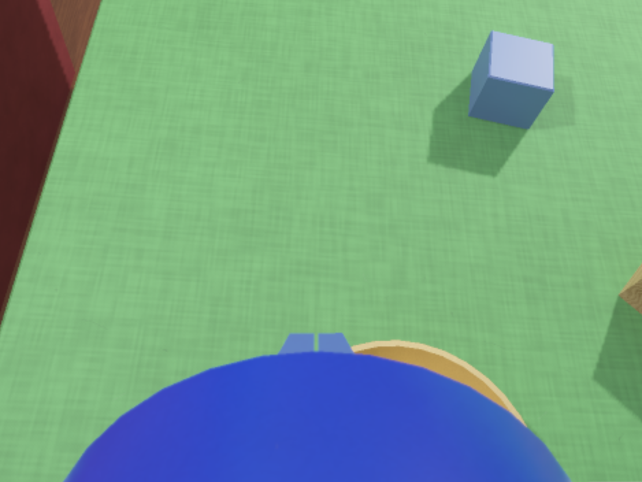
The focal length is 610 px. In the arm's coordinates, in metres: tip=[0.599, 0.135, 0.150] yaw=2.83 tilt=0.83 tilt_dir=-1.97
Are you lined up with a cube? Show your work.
Cube: pixel (511, 80)
Going straight down, the gripper lands at: (280, 448)
Gap right in the image ≈ 0.157 m
Gap up in the image ≈ 0.240 m
Image right, in the arm's axes = (cos(yaw), sin(yaw)) = (cos(2.83), sin(2.83)) = (-0.952, 0.307)
Image up, in the arm's axes = (-sin(yaw), cos(yaw)) = (-0.307, -0.952)
Move = gap right · image right + gap up · image up = 0.157 · (-0.952, 0.307) + 0.240 · (-0.307, -0.952) = (-0.223, -0.180) m
Goal = tip + move = (0.599, 0.135) + (-0.223, -0.180) = (0.376, -0.045) m
Length of the move = √((-0.223)² + (-0.180)²) = 0.287 m
Lined up (within 0.02 m)? 0.287 ≥ 0.02, so no
